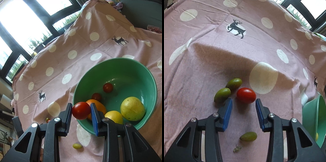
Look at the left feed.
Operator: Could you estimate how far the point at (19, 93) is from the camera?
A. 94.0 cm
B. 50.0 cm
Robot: B
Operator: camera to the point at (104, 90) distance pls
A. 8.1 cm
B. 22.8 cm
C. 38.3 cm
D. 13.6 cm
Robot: B
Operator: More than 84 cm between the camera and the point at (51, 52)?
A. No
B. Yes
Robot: A
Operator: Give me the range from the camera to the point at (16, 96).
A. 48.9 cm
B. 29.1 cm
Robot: A
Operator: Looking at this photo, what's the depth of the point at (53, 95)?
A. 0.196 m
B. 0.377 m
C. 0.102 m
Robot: B
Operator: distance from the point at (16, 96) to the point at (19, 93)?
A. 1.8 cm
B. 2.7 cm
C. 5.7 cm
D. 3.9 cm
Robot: C
